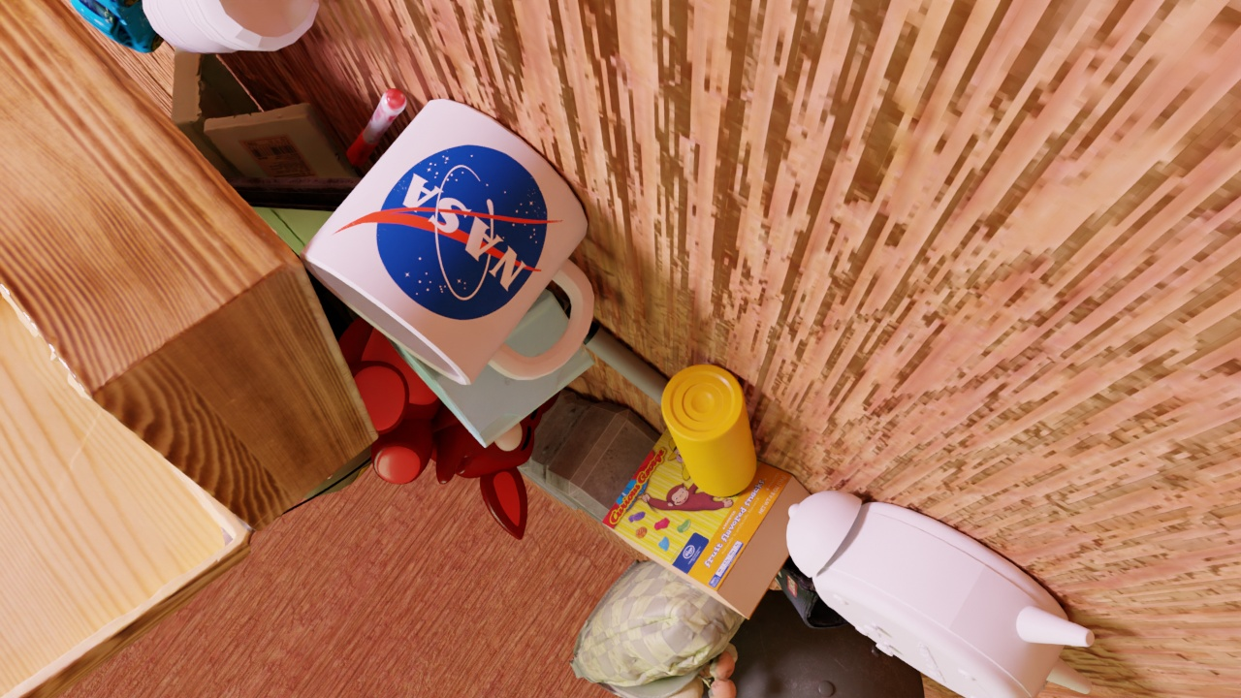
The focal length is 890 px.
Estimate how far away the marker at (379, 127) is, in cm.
46.5
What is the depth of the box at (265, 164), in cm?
61.2
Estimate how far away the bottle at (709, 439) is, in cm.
51.9
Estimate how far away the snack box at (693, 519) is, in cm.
61.5
